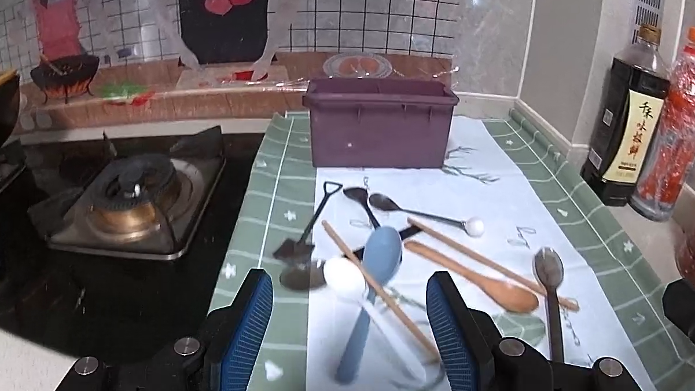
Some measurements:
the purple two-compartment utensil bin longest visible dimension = 7 inches.
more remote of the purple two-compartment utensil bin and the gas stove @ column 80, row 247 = The purple two-compartment utensil bin.
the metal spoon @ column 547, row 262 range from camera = 12 inches.
